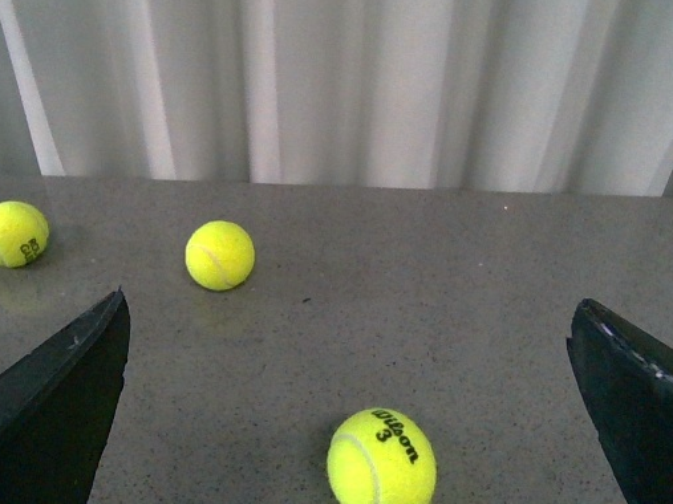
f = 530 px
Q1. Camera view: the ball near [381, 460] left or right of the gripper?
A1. Easy: right.

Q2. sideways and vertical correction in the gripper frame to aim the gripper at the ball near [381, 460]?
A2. Move 1.6 inches to the right and 8.6 inches down.

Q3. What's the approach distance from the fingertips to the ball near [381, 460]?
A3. About 4.3 inches.

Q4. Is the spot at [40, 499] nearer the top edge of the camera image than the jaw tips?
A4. No.

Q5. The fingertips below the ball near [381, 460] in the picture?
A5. No.

